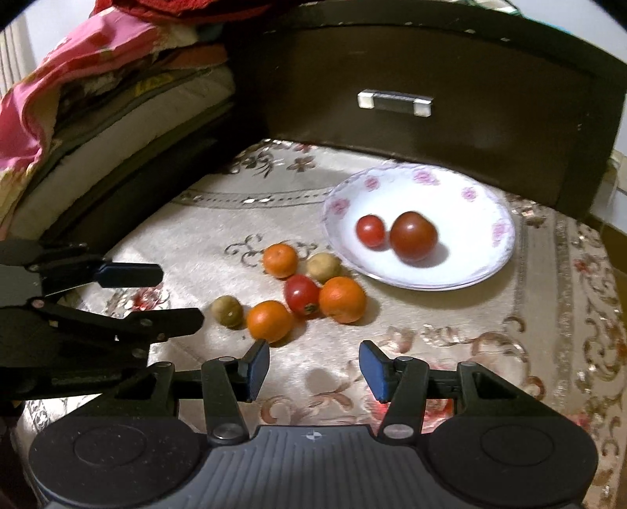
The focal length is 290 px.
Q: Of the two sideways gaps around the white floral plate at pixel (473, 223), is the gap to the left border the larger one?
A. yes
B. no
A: A. yes
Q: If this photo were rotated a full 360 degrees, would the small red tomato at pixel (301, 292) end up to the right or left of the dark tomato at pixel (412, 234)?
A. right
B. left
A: B. left
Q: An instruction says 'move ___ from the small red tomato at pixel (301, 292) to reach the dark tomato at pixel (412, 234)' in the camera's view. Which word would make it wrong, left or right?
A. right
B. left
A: B. left
